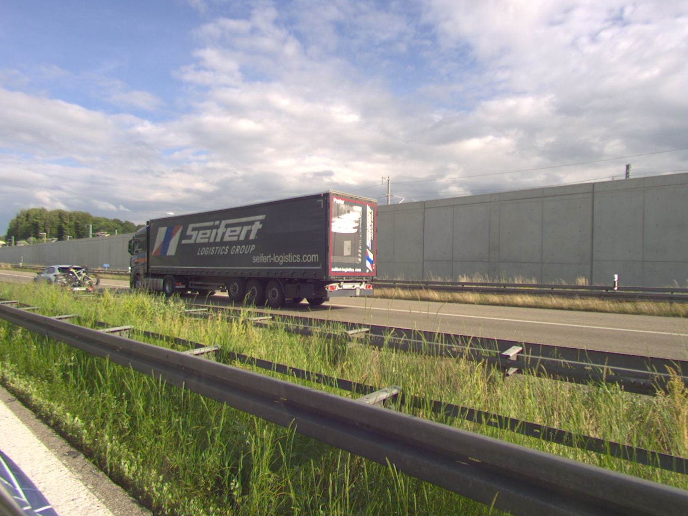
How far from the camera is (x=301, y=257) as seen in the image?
1504 centimetres

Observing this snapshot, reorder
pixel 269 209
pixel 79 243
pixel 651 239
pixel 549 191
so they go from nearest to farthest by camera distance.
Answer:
pixel 269 209 → pixel 651 239 → pixel 549 191 → pixel 79 243

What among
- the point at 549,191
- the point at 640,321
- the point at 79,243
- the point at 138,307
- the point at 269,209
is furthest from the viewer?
the point at 79,243

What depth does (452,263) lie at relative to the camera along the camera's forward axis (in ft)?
88.8

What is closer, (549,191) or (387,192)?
(387,192)

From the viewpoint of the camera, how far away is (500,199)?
81.9 feet

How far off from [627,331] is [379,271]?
21.3 ft

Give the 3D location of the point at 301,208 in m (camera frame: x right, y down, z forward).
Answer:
(-1.51, -1.67, 15.20)

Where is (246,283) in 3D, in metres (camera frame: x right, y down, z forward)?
(-4.02, 1.02, 18.01)

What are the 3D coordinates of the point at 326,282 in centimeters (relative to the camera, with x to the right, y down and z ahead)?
(-60, 78, 1459)

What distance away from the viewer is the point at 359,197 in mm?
13333

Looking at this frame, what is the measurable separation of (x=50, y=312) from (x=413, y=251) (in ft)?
32.9

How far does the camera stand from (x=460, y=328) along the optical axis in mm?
10967

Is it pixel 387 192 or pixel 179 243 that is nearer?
pixel 387 192

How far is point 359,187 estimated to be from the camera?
526 inches

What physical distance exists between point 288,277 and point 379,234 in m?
4.31

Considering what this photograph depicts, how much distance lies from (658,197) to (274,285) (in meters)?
18.0

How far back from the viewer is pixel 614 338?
9.38m

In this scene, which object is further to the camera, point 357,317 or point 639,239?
point 639,239

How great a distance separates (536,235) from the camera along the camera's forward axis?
77.3 feet

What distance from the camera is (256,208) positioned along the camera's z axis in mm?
17140

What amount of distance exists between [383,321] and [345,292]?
191cm

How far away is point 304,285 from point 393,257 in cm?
380
